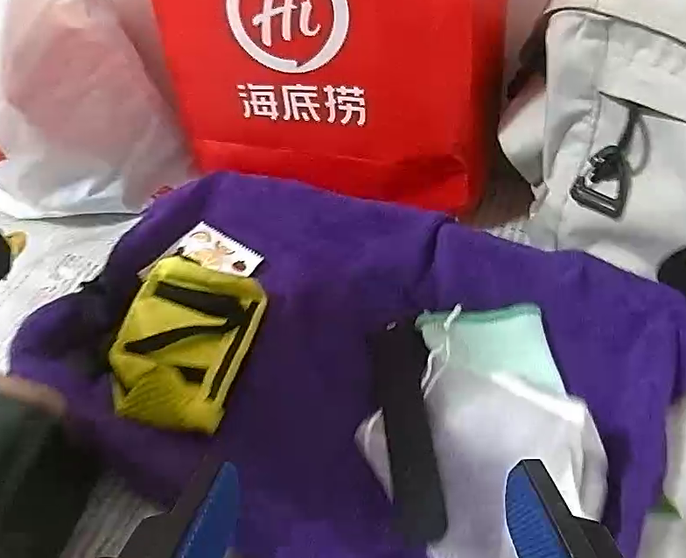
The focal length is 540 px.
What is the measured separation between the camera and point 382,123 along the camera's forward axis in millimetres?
334

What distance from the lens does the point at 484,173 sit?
1.204 ft

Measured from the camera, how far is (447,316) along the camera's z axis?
0.943 feet

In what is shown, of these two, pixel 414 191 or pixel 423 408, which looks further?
pixel 414 191

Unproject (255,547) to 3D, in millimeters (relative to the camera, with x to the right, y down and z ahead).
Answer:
(-39, 112, 206)

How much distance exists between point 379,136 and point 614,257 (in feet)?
0.540

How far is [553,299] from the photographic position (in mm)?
285

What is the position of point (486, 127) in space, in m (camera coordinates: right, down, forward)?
(0.097, -0.105, 0.349)

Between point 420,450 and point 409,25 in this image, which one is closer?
point 420,450

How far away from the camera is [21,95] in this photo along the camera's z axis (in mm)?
328

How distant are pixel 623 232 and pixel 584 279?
0.115 ft

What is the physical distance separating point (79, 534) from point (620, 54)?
1.259ft

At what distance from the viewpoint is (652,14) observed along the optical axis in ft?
0.754

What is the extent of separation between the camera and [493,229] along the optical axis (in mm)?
383

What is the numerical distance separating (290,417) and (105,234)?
25.6cm

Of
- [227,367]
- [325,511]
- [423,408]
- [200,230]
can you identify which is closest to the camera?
[325,511]

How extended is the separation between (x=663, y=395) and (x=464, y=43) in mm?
217

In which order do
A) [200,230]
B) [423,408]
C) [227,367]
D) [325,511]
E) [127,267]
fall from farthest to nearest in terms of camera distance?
[200,230], [127,267], [227,367], [423,408], [325,511]

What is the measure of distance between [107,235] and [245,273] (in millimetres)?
156

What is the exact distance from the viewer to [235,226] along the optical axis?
14.76 inches

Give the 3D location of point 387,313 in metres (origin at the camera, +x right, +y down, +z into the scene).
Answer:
(0.026, 0.020, 0.313)

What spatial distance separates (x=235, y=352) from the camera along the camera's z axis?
0.289m

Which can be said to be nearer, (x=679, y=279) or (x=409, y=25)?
(x=679, y=279)
